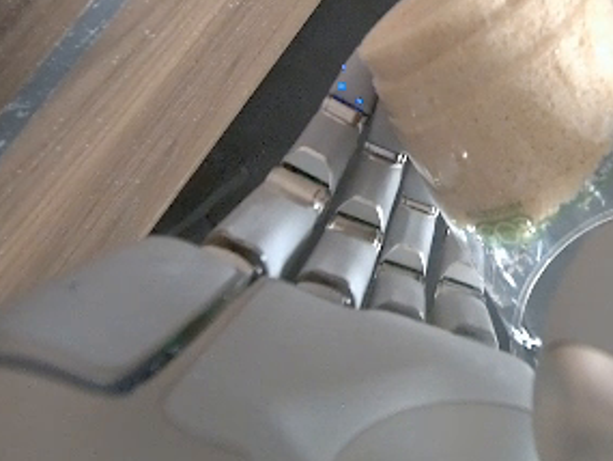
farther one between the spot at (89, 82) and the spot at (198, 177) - The spot at (198, 177)
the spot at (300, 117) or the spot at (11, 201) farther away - The spot at (300, 117)
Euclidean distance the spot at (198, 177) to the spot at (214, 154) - 2.6 cm
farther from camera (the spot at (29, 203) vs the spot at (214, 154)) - The spot at (214, 154)
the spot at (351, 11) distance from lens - 50.3 cm
